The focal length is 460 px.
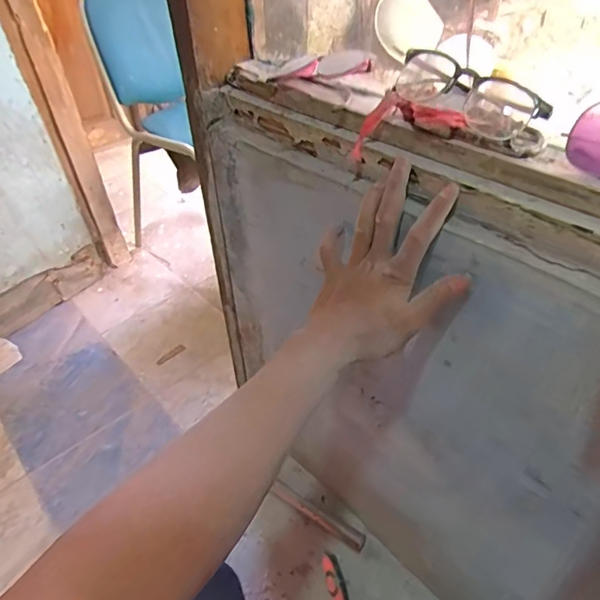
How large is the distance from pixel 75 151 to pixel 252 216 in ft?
2.837

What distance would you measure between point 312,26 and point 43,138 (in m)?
1.763

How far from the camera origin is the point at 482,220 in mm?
384

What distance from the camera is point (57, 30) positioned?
1727mm

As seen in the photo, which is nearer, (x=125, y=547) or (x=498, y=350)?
(x=125, y=547)

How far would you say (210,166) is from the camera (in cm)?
61.3

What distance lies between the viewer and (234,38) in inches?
21.40

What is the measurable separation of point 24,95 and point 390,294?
1.143 meters

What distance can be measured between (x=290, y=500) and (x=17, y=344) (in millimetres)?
888

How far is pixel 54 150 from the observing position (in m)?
1.192

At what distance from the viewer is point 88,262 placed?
142.5cm

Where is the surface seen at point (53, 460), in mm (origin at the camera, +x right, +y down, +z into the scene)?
(-556, 363, 1022)

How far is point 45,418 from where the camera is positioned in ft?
3.540

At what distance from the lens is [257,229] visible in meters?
0.619

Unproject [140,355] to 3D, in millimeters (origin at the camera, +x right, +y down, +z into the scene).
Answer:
(-430, 151, 1232)

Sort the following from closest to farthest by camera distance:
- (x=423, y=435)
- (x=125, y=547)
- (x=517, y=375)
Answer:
(x=125, y=547) < (x=517, y=375) < (x=423, y=435)

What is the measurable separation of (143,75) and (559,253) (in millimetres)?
1269

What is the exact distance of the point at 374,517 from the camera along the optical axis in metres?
0.748

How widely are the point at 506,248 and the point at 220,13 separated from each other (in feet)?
1.316

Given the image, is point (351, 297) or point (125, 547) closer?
point (125, 547)

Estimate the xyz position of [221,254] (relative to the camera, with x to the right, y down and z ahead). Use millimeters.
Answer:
(-122, -71, 719)

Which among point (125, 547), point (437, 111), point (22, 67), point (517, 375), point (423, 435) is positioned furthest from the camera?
point (22, 67)

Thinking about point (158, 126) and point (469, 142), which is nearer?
point (469, 142)
